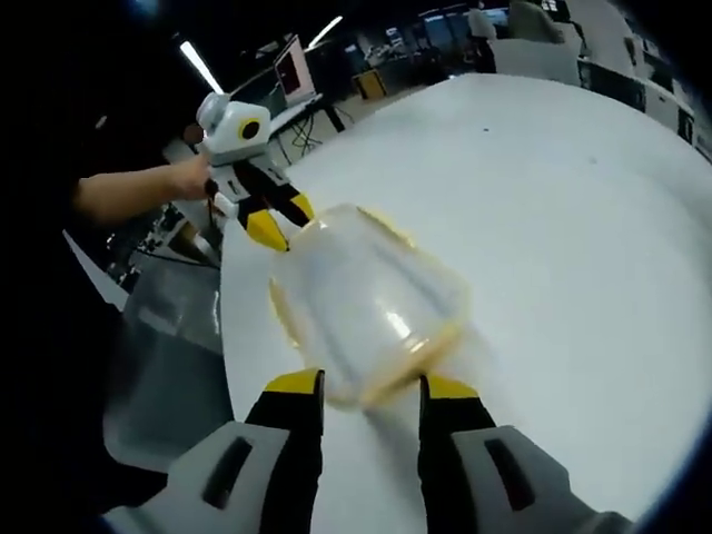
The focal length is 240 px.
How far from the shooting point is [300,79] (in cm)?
57.8

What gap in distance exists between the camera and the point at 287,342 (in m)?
0.26

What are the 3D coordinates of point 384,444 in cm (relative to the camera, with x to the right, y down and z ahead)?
(1.5, 13.7, 15.0)

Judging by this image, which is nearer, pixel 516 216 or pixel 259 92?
pixel 516 216

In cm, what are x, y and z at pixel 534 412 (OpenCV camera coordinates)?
(12.2, 10.2, 11.4)

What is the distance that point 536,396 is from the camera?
0.12 meters

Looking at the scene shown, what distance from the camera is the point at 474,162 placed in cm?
30.2

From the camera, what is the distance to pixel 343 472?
14.4 centimetres

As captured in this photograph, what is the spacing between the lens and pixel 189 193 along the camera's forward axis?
9.35 inches

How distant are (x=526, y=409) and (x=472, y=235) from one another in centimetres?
17.8

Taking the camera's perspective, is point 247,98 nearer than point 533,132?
No

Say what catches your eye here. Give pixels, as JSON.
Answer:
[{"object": "monitor", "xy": [292, 69]}, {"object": "grey chair", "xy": [167, 367]}, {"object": "container", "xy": [367, 300]}]

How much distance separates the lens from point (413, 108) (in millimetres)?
583

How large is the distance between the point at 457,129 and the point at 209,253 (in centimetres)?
114.2

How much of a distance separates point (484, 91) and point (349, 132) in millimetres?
457

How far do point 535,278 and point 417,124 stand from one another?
0.48 meters

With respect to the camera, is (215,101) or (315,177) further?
(315,177)

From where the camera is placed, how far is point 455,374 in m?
0.16
